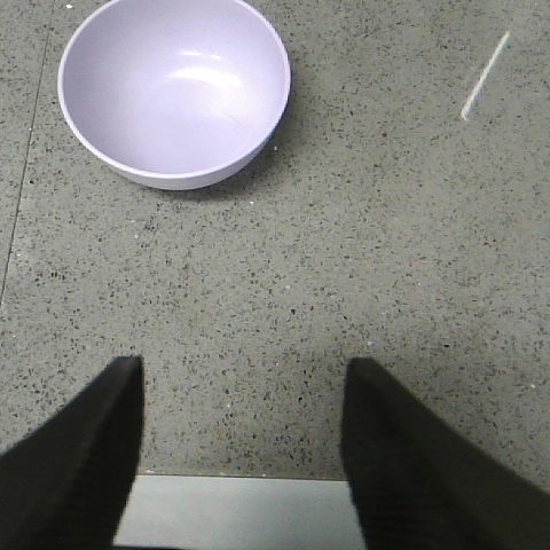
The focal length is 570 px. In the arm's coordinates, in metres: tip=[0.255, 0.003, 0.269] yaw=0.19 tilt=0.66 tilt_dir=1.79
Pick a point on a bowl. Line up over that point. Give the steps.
Bowl: pixel (174, 86)
Spot straight below the gripper: (244, 417)
Error right in the picture ≈ -0.050 m
Error up in the picture ≈ 0.209 m
Picture right, in the arm's axes = (cos(yaw), sin(yaw)) = (cos(0.19), sin(0.19)) = (0.982, 0.189)
Picture up, in the arm's axes = (-sin(yaw), cos(yaw)) = (-0.189, 0.982)
Move = error right × picture right + error up × picture up = -0.050 × (0.982, 0.189) + 0.209 × (-0.189, 0.982) = (-0.089, 0.196) m
Target = tip + move = (0.255, 0.003) + (-0.089, 0.196) = (0.166, 0.199) m
Length of the move = √((-0.089)² + 0.196²) = 0.215 m
Lined up to begin with (within 0.02 m)? 0.215 ≥ 0.02, so no
